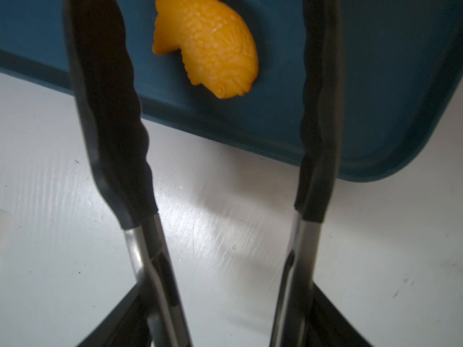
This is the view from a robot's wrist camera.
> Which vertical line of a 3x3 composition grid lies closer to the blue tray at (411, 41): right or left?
right
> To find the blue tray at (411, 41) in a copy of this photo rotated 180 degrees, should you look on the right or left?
left
